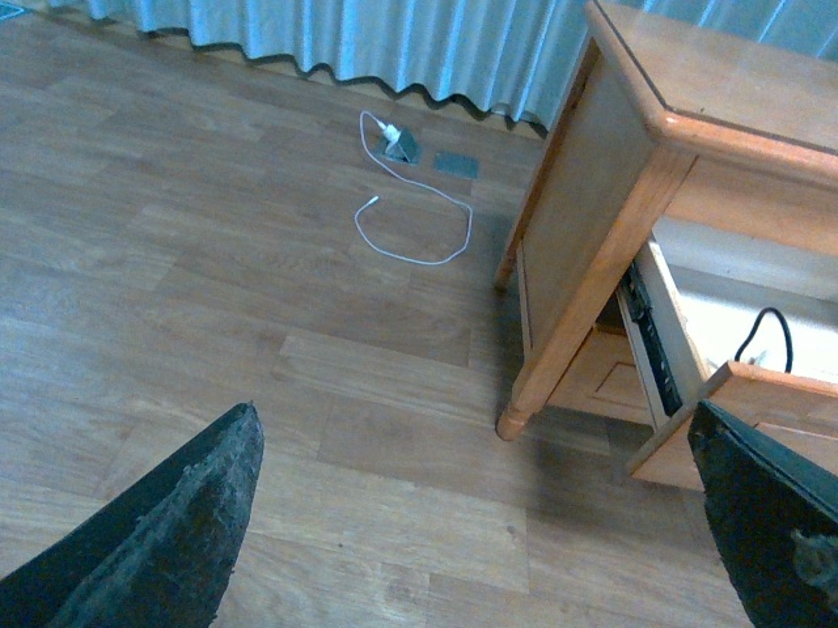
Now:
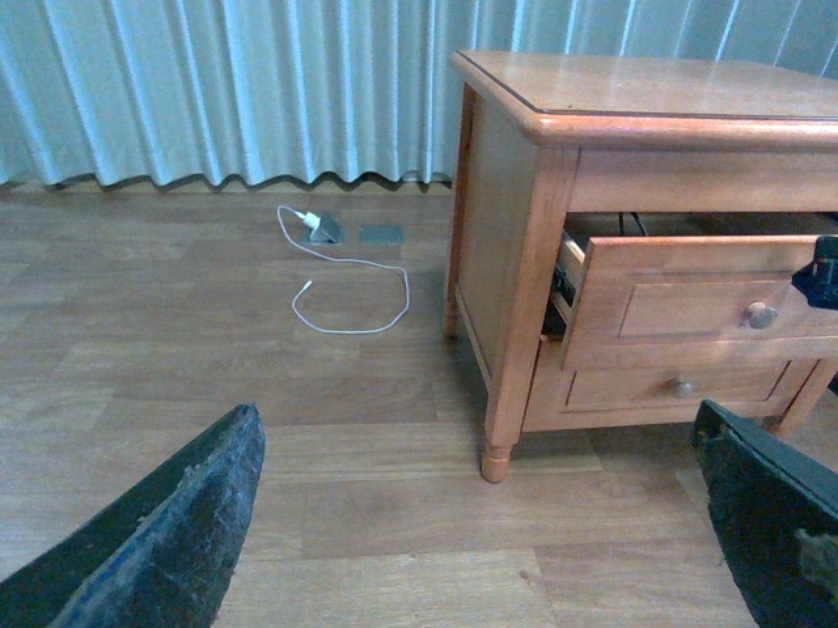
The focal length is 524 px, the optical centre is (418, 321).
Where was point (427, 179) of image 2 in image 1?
[516, 117]
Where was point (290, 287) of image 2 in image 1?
[356, 197]
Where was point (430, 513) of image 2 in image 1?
[440, 451]
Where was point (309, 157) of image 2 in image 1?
[403, 64]
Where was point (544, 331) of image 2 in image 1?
[598, 320]
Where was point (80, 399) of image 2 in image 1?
[144, 260]
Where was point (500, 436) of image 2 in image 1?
[525, 402]
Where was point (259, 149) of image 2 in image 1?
[356, 44]
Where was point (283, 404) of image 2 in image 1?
[327, 313]
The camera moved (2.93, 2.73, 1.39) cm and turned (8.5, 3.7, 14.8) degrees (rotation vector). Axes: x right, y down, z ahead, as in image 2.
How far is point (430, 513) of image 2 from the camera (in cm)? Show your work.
Same point in image 1: (440, 451)
Lens distortion: small
Corrected for the turn = (440, 451) rotated by (-8.5, -3.7, -14.8) degrees = (451, 530)
Shift in x = 451 - 430 = 21 px
Pixels from centre = 451 - 418 = 33 px
Depth = (focal length · move right - pixels from centre · move ahead) / shift = (524 · 2.93 - 33 · 1.39) / 21 = (1535.32 - 45.87) / 21 = 1489.45 / 21 = 70.9 cm
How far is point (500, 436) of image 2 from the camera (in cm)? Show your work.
Same point in image 1: (525, 402)
Lens distortion: small
Corrected for the turn = (525, 402) rotated by (-8.5, -3.7, -14.8) degrees = (521, 455)
Shift in x = 521 - 500 = 21 px
Pixels from centre = 521 - 418 = 103 px
Depth = (focal length · move right - pixels from centre · move ahead) / shift = (524 · 2.93 - 103 · 1.39) / 21 = (1535.32 - 143.17) / 21 = 1392.15 / 21 = 66.3 cm
